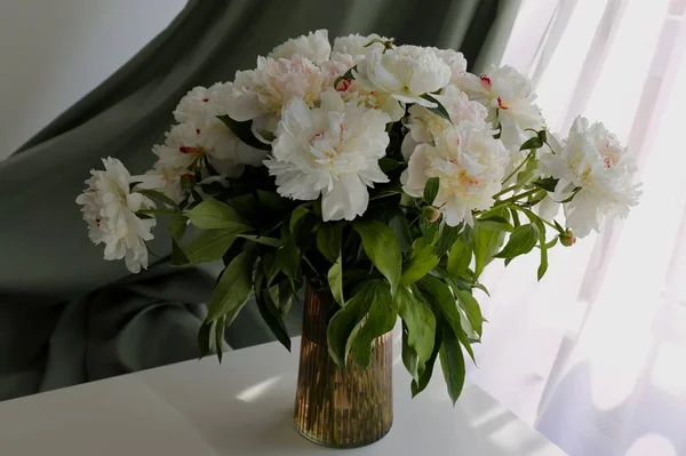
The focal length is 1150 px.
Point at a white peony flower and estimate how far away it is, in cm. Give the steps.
Position in the image: (329, 154)
Endpoints: (325, 92), (334, 220)
Size in pixels = √((334 − 325)² + (220 − 92)²) = 128 px
Real size ≈ 12.7 cm
Distance from the camera = focal length × real size / size in pixels = 1150 × 12.7 / 128 = 114.1 cm
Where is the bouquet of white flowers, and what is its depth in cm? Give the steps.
Position in the image: (360, 190)
Endpoints: (77, 199), (635, 185)
Size in pixels = √((635 − 77)² + (199 − 185)²) = 558 px
Real size ≈ 59.8 cm
Distance from the camera = focal length × real size / size in pixels = 1150 × 59.8 / 558 = 123.2 cm
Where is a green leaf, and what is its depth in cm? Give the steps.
Position in the image: (416, 329)
Endpoints: (408, 287), (419, 380)
Size in pixels = √((419 − 408)² + (380 − 287)²) = 94 px
Real size ≈ 10.2 cm
Distance from the camera = focal length × real size / size in pixels = 1150 × 10.2 / 94 = 124.8 cm
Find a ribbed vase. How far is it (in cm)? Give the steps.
Position in the image: (341, 389)
Endpoints: (308, 284), (359, 446)
Size in pixels = √((359 − 308)² + (446 − 284)²) = 170 px
Real size ≈ 20.3 cm
Distance from the camera = focal length × real size / size in pixels = 1150 × 20.3 / 170 = 137.3 cm
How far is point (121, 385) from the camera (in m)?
1.545
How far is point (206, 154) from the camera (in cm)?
126.0
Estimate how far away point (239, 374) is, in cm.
159.5
